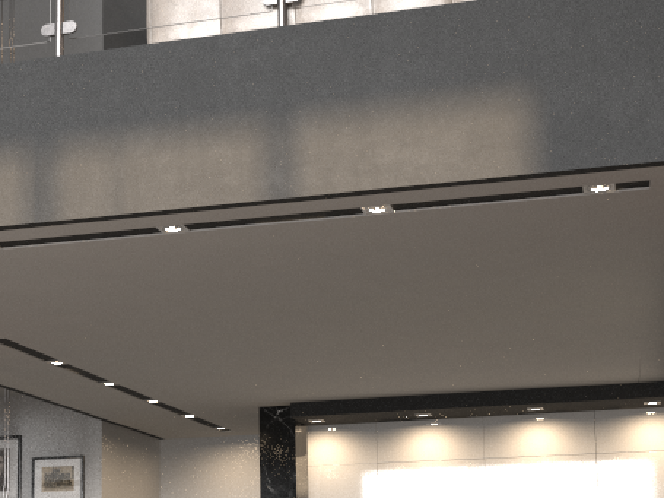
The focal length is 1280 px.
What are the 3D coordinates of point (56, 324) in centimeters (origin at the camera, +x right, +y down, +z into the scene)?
(-131, 36, 603)

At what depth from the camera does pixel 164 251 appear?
15.9ft

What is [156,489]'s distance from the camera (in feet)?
33.1

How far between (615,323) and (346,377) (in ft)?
6.20

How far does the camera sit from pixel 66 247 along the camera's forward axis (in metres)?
4.76

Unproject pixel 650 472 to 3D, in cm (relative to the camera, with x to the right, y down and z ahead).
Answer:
(209, 146, 833)

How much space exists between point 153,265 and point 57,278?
0.45 m

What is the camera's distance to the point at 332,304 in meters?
5.77

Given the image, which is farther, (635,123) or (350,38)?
(350,38)

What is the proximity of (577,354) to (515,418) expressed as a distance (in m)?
1.64

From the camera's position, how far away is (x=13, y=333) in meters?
6.20

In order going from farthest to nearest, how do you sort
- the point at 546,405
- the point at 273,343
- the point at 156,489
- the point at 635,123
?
1. the point at 156,489
2. the point at 546,405
3. the point at 273,343
4. the point at 635,123

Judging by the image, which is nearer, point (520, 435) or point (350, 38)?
point (350, 38)

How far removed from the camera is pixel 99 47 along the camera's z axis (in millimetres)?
9919

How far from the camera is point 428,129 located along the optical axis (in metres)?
4.22

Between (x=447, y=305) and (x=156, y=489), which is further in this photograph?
(x=156, y=489)

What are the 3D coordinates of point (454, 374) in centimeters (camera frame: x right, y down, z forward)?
(73, 75, 762)

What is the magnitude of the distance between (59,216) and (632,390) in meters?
4.69

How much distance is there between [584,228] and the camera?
4.70m

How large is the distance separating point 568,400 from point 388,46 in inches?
171

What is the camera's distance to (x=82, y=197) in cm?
444

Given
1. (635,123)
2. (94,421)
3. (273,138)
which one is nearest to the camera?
(635,123)

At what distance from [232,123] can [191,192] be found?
0.88ft
